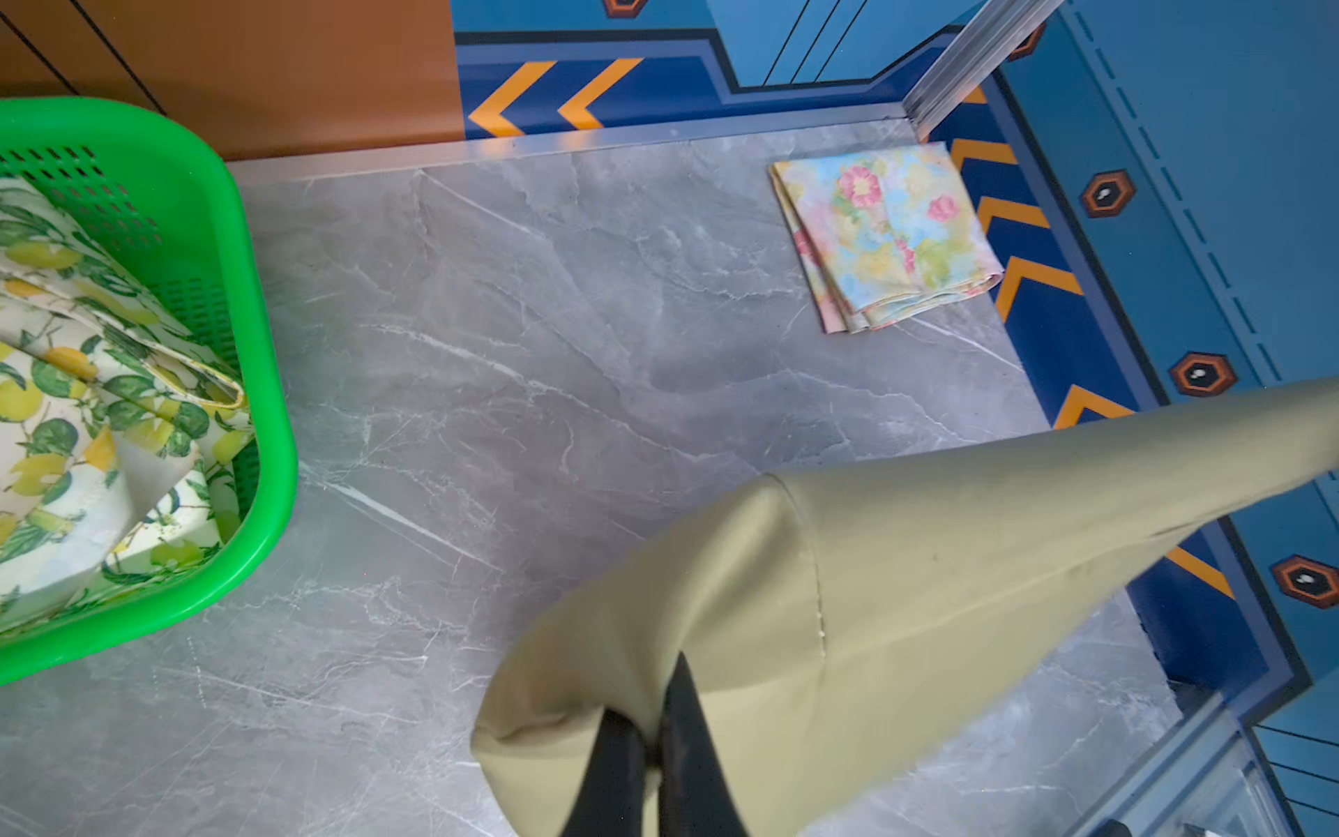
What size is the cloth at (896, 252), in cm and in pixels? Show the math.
Actual size ≈ 17.6 cm
Edge pixels: (861, 152), (918, 313)
Size in the image = sqrt((918 - 861)^2 + (313 - 152)^2) = 171 px
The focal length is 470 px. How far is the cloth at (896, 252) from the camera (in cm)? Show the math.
Distance = focal length * actual size / size in the image = 470 * 17.6 / 171 = 48.4 cm
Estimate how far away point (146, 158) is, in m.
0.265
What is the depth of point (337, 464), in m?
0.332
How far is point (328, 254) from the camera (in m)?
0.364
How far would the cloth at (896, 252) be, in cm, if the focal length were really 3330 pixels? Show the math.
Distance = focal length * actual size / size in the image = 3330 * 17.6 / 171 = 342.7 cm
